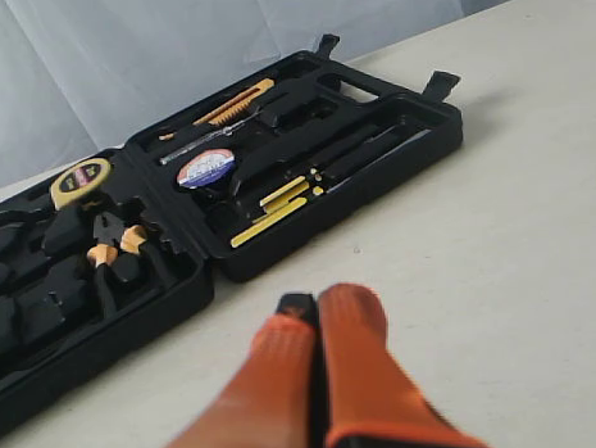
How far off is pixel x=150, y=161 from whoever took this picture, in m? Pixel x=150, y=161 sits about 0.586 metres away.
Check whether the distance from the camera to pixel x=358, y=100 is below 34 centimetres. Nope.
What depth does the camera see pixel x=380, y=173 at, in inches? Close to 18.2 inches.
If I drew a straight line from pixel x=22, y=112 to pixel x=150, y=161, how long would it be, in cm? roughly 23.6 centimetres
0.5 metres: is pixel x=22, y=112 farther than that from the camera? Yep.
